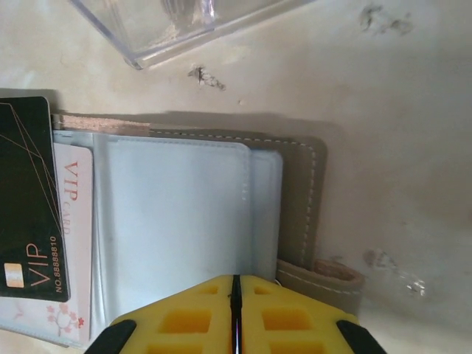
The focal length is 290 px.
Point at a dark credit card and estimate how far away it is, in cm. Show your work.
Pixel: (33, 269)
Endpoints: (34, 97), (34, 298)
Size in pixels = 298 − 97 = 201 px
True size ≈ 8.6 cm
Depth = focal length × true size / size in pixels = 290 × 8.6 / 201 = 12.4 cm
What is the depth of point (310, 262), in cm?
9.9
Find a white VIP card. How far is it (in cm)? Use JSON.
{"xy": [38, 317], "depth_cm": 13.1}
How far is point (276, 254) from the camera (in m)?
0.097
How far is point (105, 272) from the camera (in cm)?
11.6
